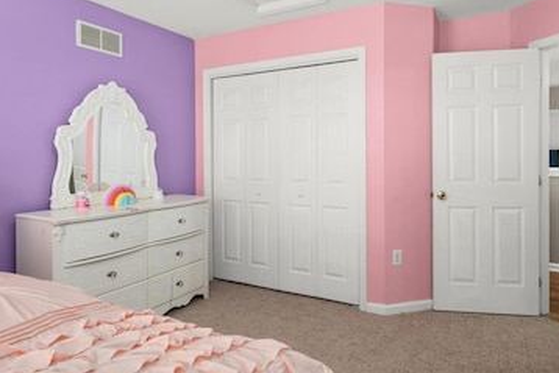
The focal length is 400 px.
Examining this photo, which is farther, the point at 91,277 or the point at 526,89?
the point at 526,89

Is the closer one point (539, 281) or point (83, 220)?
point (83, 220)

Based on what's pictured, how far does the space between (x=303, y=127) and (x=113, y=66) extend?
1680 millimetres

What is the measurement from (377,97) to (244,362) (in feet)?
8.54

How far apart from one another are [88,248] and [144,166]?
116 cm

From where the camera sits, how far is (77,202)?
289cm

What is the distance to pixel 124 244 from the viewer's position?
9.00 feet

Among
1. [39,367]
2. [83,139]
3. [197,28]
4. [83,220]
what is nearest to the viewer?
[39,367]

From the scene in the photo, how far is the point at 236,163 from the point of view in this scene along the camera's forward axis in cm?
394

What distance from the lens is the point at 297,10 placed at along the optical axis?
318cm

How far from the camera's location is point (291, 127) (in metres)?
3.62

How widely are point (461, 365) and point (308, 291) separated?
147 centimetres

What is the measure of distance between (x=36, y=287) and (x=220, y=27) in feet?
9.35

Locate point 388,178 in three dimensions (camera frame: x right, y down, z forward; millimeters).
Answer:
(857, -74, 3212)

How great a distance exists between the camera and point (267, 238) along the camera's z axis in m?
3.82

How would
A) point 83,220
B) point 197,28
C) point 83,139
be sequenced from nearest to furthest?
1. point 83,220
2. point 83,139
3. point 197,28

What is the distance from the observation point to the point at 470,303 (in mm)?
3230

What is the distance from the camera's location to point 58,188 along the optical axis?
2.85 metres

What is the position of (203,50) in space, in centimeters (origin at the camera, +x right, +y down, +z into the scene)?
(-77, -139, 397)

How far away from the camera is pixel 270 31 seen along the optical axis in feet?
11.8

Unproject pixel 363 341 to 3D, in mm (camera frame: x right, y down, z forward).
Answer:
(545, 1005, 2736)

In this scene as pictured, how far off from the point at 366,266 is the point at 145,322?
7.69ft

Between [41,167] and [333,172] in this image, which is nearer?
[41,167]
